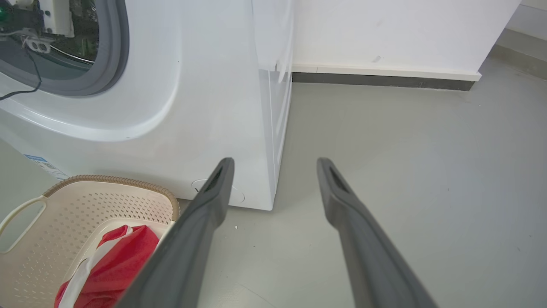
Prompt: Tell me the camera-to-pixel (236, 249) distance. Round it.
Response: 46 cm

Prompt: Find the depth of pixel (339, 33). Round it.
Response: 72 cm

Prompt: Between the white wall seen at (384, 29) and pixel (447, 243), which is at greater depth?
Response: the white wall seen at (384, 29)

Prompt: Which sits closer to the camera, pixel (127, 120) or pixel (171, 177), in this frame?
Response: pixel (127, 120)

